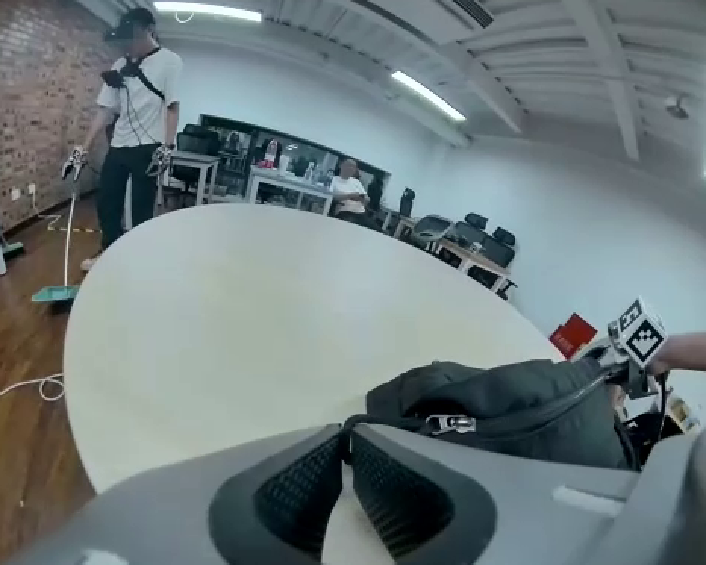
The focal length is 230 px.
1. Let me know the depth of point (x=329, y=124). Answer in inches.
about 143.2 inches
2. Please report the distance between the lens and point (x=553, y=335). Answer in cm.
about 211.4 centimetres
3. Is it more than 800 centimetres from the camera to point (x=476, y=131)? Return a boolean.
false
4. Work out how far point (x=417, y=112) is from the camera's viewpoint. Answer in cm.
about 338.3 centimetres
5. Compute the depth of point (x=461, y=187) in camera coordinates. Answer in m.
about 3.849 metres
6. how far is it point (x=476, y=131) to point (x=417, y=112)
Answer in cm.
about 109.7 centimetres
